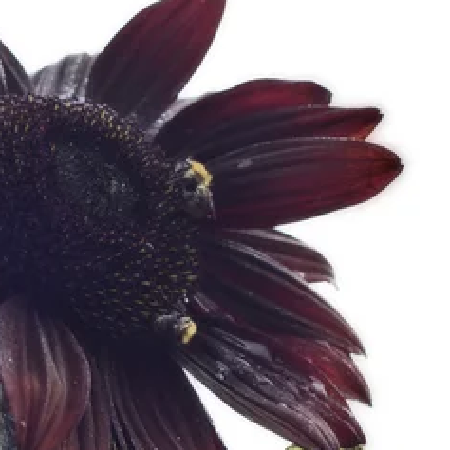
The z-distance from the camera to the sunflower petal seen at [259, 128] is 38.2 centimetres.
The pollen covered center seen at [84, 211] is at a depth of 36.8 centimetres.
